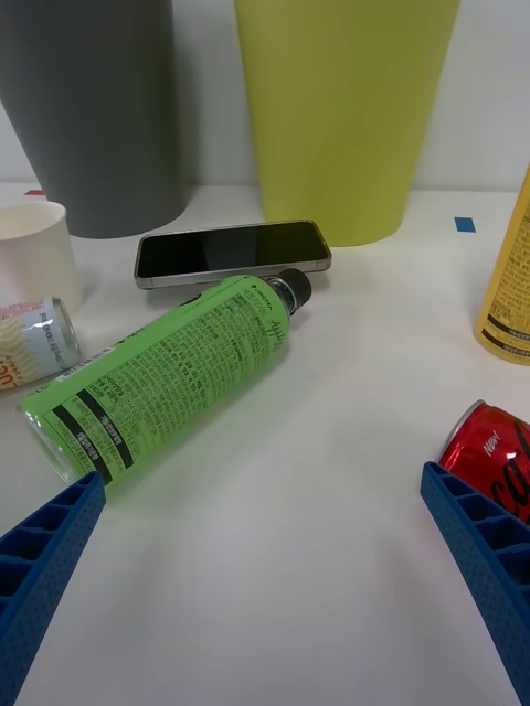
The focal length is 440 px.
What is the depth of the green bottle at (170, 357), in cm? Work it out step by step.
Actual size ≈ 6.0 cm
Edges: (150, 324), (204, 414)
Size in the image = √((204 - 150)² + (414 - 324)²) = 105 px
Distance = focal length × actual size / size in the image = 440 × 6.0 / 105 = 25.1 cm
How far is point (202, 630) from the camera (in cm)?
18.5
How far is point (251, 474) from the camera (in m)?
0.244
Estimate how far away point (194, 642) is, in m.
0.182
